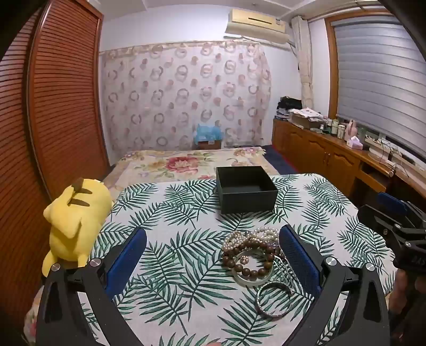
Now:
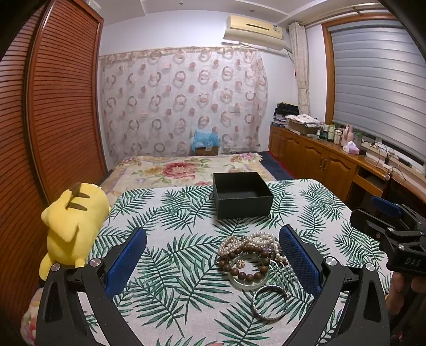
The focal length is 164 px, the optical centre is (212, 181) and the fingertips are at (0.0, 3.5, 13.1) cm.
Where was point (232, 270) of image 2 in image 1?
[236, 266]
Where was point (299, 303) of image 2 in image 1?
[303, 300]
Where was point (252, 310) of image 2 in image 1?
[255, 307]
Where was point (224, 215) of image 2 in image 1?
[228, 209]
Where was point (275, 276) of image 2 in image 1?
[279, 272]
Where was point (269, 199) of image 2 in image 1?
[273, 193]
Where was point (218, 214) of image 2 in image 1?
[221, 209]
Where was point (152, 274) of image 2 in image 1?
[155, 270]
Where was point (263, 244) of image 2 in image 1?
[267, 240]
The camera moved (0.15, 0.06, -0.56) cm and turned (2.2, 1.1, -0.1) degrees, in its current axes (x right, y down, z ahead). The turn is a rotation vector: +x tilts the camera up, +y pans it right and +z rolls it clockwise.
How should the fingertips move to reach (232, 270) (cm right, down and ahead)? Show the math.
In image 1: (236, 266)
Lens distortion: too large to triangulate
Depth by eye ~ 22.9 cm
Right of the camera ~ 3.1 cm
Down from the camera ~ 13.9 cm
From the fingertips = (right, down, depth) - fingertips = (3.1, 13.9, 22.9) - (0.0, 3.5, 13.1) = (3.1, 10.4, 9.8) cm
If I closed now, would that point be between the fingertips? no
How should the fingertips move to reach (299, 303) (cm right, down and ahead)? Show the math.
In image 1: (303, 300)
Lens distortion: too large to triangulate
Depth by eye ~ 17.5 cm
Right of the camera ~ 13.6 cm
Down from the camera ~ 19.1 cm
From the fingertips = (right, down, depth) - fingertips = (13.6, 19.1, 17.5) - (0.0, 3.5, 13.1) = (13.6, 15.6, 4.4) cm
If I closed now, would that point be between the fingertips? no
